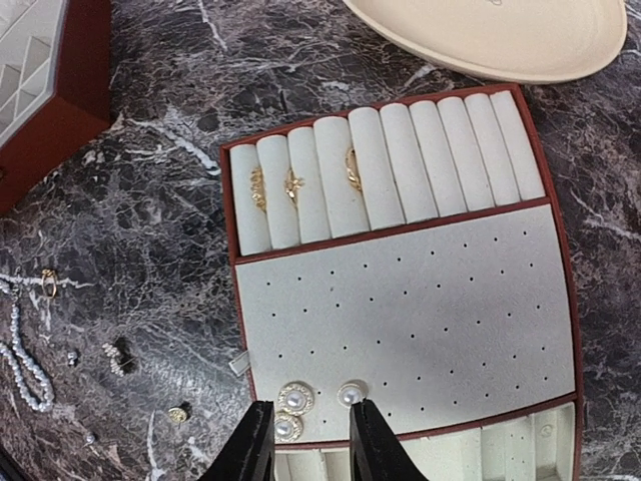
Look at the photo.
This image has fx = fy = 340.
From this vantage point, how far off is the spot at pixel column 167, row 254?
a: 9.7 cm b: 19.4 cm

b

How much distance separates the camera from the spot at pixel column 216, row 420?
a: 17.4 cm b: 30.4 cm

a

Distance of the spot at pixel column 102, row 237 from the lens?
a: 11.2 cm b: 38.9 cm c: 20.9 cm

c

